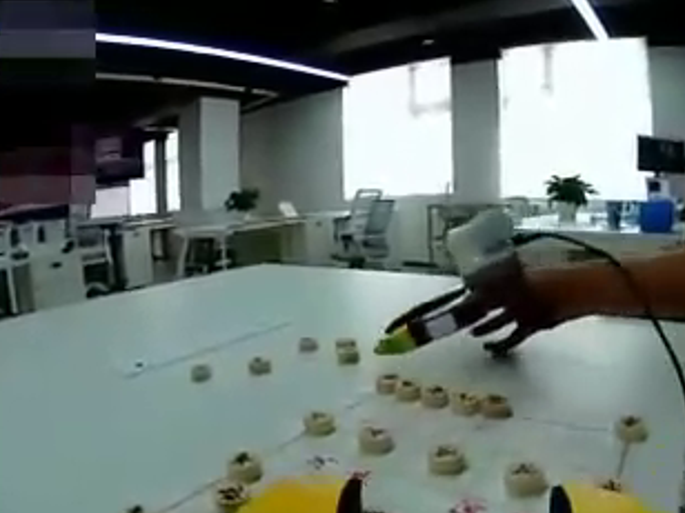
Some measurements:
Between point (74, 27) and point (410, 23), the one lying at greater depth is point (410, 23).
The distance from the camera to point (614, 52) is 3.74 m.
The distance between the lens and point (621, 471) is 0.26 m.
Between point (203, 180) and point (396, 485), the one that comes first in depth is point (396, 485).
The distance between the lens and point (490, 69) is 4.70 m.
The actual distance between point (74, 27) and point (621, 471) is close to 4.61 m.
Between point (203, 180) and point (410, 23), the distance is 3.62 m.
